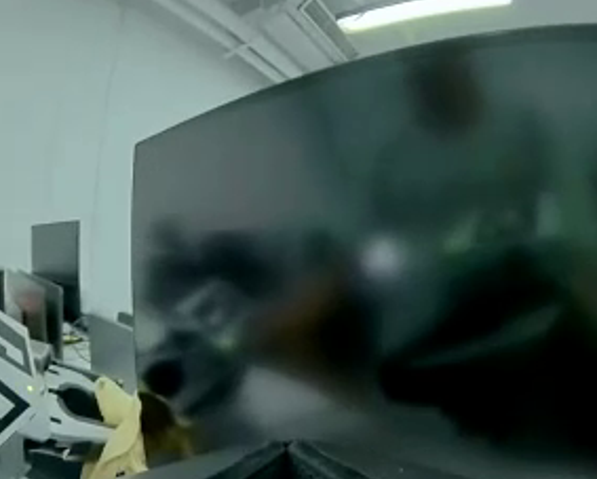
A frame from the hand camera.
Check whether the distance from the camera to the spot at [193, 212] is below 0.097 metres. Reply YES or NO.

NO

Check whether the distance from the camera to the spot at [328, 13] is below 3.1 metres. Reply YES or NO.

YES

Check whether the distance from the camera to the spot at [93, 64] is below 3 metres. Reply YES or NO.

YES

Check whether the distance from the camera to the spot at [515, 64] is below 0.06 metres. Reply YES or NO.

NO

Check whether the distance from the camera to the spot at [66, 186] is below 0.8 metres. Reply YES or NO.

NO

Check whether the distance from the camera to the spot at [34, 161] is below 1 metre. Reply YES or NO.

NO

